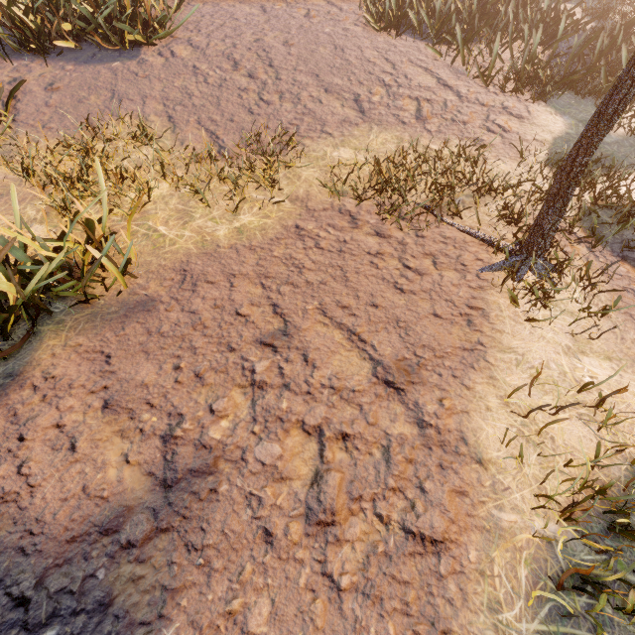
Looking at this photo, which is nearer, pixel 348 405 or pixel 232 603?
pixel 232 603

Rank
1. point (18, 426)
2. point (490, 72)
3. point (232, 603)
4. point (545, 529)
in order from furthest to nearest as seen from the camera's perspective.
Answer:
point (490, 72) → point (18, 426) → point (545, 529) → point (232, 603)

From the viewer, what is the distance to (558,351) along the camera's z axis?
134 inches

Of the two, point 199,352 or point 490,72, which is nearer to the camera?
point 199,352

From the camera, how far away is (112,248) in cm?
424

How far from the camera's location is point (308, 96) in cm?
663

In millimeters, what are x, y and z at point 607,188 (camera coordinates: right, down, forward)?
(4677, -2087, 5117)

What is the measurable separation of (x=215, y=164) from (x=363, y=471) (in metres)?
4.93

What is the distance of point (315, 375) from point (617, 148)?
23.4ft

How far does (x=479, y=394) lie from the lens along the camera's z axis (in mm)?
3039

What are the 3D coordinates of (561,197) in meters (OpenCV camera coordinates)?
(2.70, -1.33, 3.53)

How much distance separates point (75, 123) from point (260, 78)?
12.1 ft

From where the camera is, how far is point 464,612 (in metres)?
2.03

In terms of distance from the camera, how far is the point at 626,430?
2855 mm

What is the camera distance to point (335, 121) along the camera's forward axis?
632cm

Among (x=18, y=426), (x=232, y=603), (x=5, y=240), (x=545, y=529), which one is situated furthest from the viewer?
(x=5, y=240)

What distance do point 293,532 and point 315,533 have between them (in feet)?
0.51

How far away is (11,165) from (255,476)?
6.49 m

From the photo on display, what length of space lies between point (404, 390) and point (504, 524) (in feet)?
3.98

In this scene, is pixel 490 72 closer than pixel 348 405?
No

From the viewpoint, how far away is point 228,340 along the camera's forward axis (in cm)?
334

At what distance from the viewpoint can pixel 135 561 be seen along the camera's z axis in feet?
7.00

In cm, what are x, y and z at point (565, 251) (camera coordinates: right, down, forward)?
(347, -92, 445)
